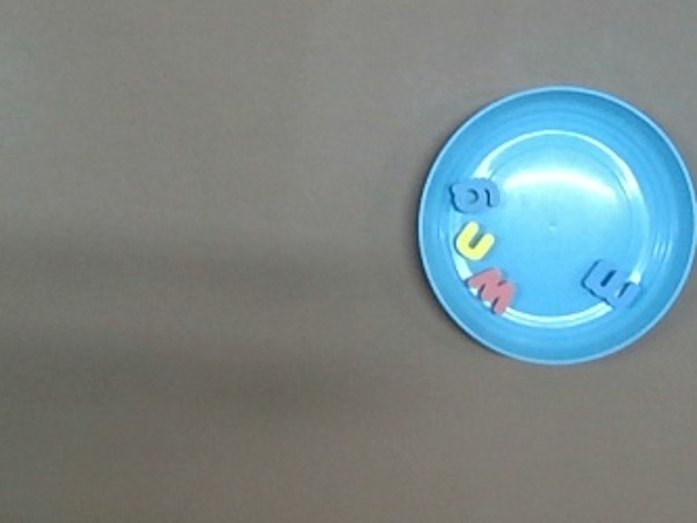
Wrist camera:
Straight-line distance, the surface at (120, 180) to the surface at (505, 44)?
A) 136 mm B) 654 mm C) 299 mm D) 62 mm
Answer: C
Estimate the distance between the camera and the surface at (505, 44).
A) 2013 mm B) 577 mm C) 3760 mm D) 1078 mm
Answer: B
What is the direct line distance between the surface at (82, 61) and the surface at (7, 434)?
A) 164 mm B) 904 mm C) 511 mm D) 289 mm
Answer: D
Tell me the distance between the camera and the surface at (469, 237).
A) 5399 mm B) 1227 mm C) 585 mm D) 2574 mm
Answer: C
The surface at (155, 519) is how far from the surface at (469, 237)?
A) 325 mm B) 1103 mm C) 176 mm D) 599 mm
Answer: A
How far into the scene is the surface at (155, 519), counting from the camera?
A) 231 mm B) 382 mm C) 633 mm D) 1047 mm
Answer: C
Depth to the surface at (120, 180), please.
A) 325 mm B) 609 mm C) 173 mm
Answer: B
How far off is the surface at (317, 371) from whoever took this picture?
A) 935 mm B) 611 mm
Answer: B
